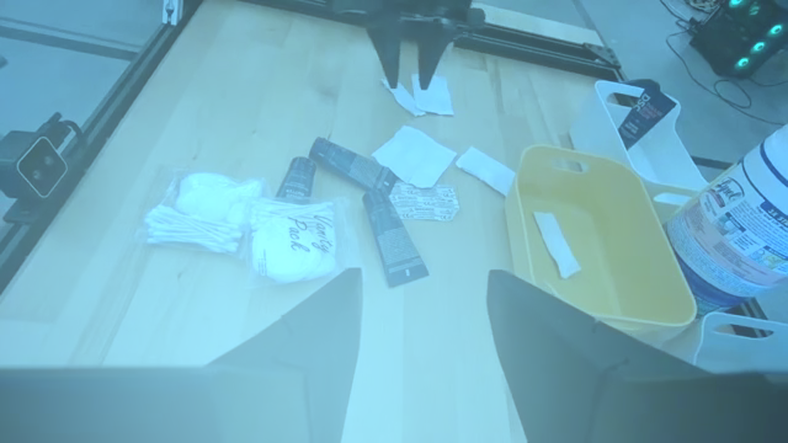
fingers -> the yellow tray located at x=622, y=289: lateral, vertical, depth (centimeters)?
23.9 cm right, 16.9 cm down and 28.2 cm forward to get there.
